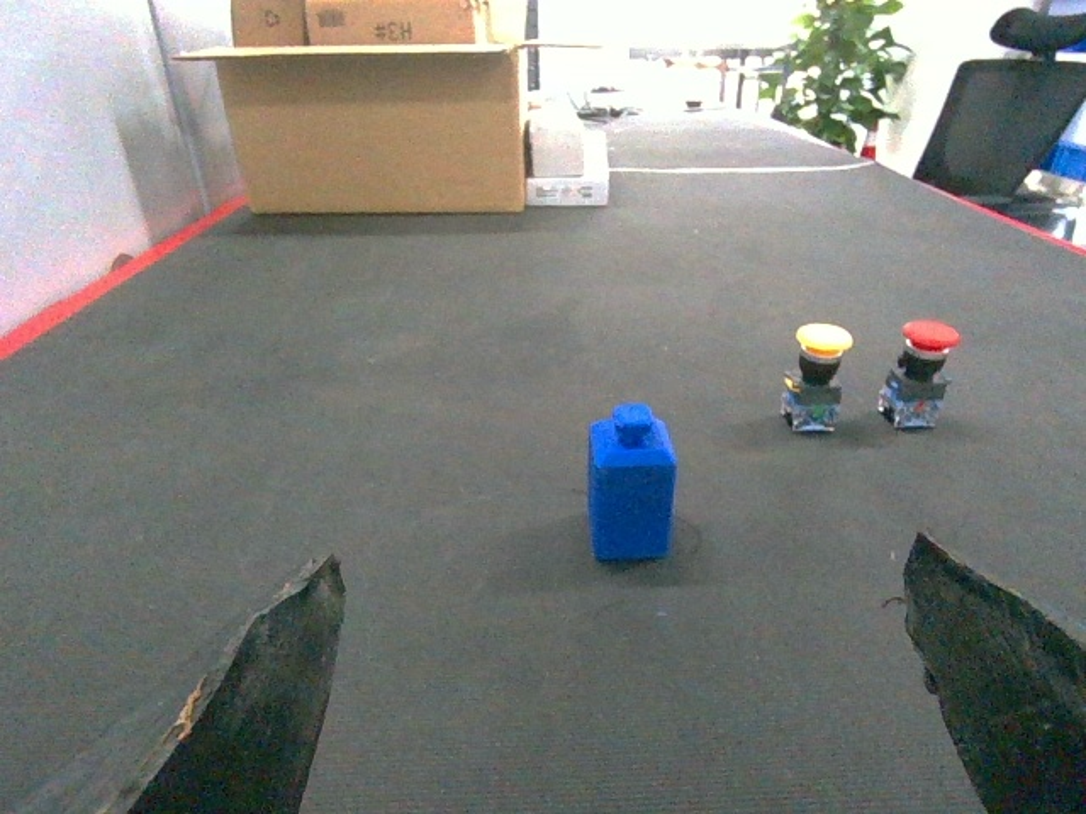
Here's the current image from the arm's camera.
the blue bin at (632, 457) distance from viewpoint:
15.0 inches.
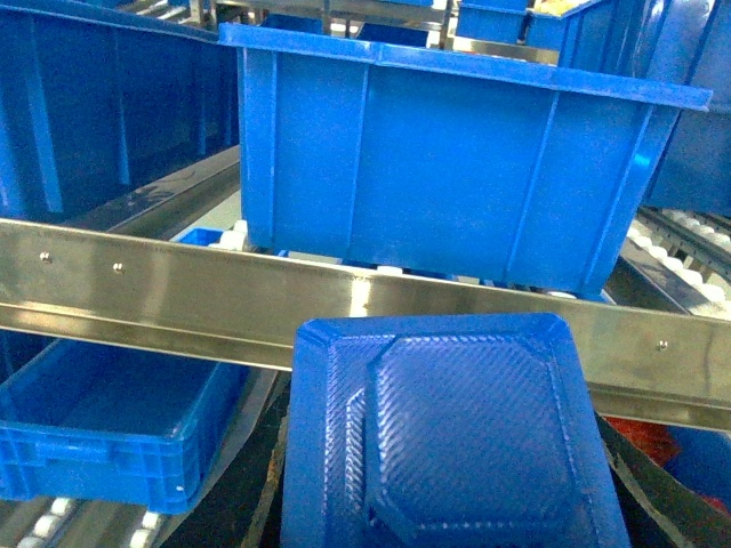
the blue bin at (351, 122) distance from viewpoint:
13.3 inches.
